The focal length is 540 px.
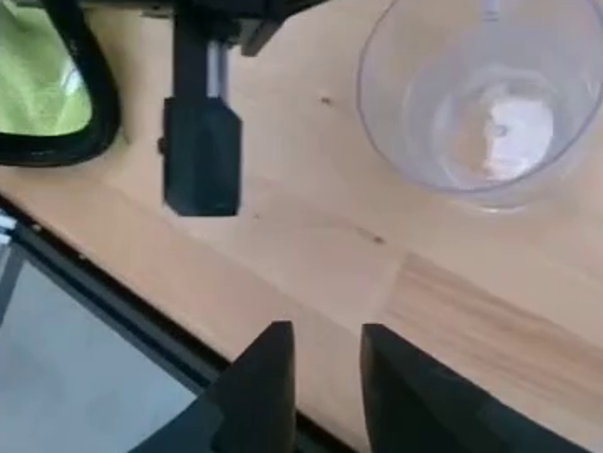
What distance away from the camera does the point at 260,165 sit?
0.957 ft

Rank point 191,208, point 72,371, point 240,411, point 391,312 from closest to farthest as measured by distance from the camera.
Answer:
point 240,411, point 191,208, point 391,312, point 72,371

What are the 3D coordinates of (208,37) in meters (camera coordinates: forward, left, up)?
(0.155, 0.026, 0.053)

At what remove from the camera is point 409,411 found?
7.8cm

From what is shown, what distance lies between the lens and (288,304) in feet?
0.906

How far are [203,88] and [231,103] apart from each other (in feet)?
0.514

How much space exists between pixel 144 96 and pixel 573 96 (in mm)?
235

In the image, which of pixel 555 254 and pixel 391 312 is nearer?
pixel 555 254

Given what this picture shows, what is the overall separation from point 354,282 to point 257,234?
61 mm

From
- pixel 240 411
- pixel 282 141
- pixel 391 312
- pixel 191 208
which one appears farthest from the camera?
pixel 282 141

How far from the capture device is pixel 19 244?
1.232ft

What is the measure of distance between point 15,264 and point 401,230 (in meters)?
0.278

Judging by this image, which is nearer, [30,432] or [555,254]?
[555,254]

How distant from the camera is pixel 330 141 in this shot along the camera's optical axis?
0.899ft

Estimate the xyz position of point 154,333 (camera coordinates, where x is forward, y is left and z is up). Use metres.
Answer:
(0.312, 0.085, -0.062)

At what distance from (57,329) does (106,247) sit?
6.9 cm

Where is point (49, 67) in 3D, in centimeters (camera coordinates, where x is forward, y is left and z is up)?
(34.5, 16.1, 10.1)

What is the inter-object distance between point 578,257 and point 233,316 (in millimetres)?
167

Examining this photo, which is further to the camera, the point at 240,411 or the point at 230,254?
the point at 230,254

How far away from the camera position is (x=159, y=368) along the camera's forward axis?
1.012ft

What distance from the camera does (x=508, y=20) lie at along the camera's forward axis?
24.0 centimetres

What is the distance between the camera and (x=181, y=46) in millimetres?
153

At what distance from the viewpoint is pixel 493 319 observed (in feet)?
0.757
